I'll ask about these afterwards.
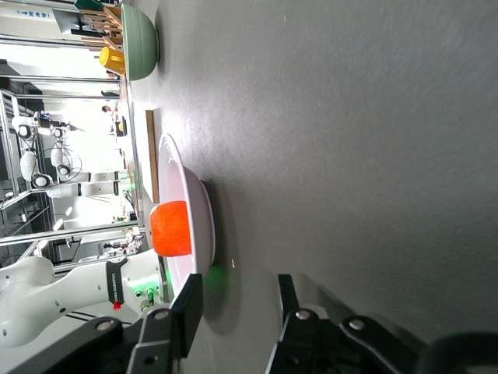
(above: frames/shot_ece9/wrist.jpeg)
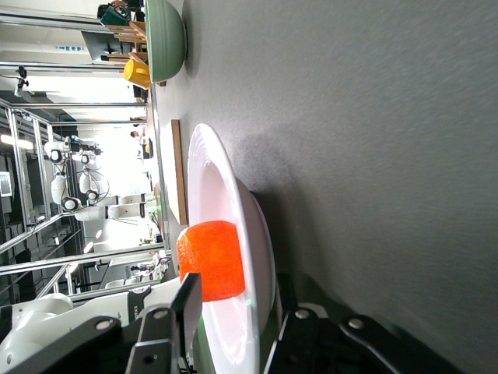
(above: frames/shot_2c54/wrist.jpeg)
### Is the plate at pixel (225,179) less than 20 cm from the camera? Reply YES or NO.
YES

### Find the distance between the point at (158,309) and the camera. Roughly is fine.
12 cm

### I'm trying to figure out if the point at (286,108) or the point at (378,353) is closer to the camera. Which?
the point at (378,353)

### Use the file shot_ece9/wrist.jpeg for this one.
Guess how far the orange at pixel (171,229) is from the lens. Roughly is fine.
32 cm

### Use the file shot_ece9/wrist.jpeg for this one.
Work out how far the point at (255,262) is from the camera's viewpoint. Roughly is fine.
22 cm

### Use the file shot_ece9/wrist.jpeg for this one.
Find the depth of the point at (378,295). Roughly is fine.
11 cm

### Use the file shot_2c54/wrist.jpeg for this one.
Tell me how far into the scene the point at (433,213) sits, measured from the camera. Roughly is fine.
9 cm

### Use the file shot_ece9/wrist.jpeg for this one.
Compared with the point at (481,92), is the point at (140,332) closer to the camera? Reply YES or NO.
NO

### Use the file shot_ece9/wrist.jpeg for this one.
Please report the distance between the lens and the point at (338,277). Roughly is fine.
14 cm

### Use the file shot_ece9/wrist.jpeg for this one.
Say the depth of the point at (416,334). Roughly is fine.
10 cm

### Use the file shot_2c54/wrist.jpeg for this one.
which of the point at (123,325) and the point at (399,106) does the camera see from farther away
the point at (123,325)

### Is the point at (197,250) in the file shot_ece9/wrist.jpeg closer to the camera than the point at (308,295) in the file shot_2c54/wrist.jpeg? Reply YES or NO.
NO

